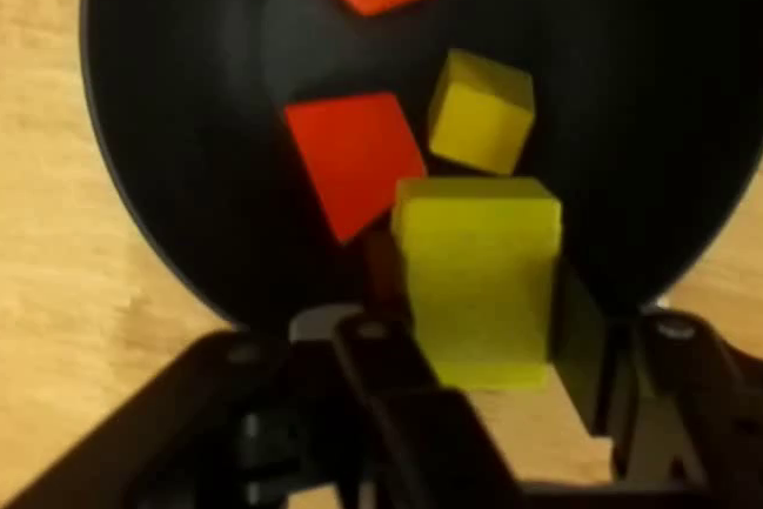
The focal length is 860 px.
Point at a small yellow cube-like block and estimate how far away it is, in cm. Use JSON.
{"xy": [484, 92], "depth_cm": 25.3}
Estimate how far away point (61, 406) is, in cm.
29.7
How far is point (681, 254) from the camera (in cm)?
22.5
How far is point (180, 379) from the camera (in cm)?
11.3
